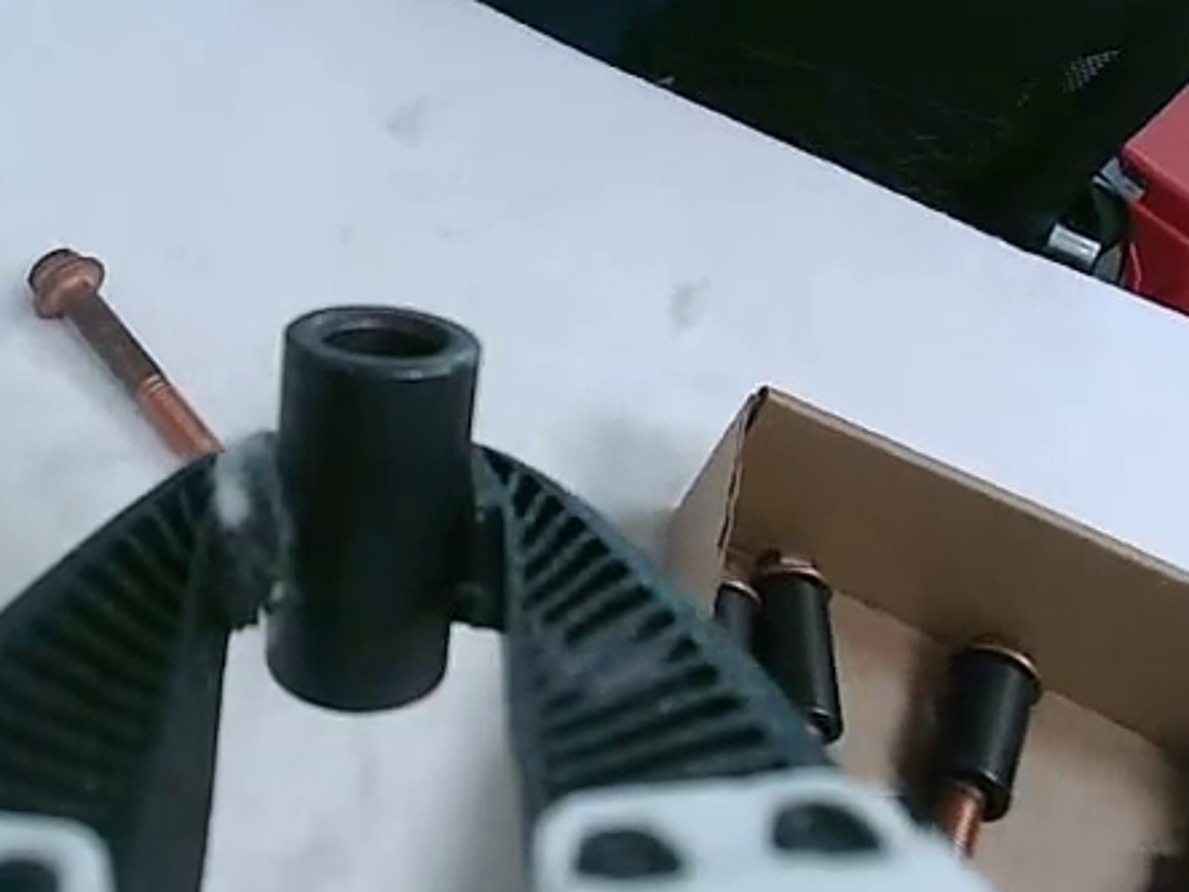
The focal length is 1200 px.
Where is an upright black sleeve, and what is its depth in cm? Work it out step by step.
Pixel: (376, 443)
Edge pixels: (364, 710), (389, 306)
Apparent size = sqrt((389 - 364)**2 + (710 - 306)**2) = 405 px
True size ~ 4.2 cm
Distance = focal length * true size / apparent size = 1200 * 4.2 / 405 = 12.4 cm
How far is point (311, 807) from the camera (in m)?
0.246
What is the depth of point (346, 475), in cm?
11.7
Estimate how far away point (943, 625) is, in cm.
31.4
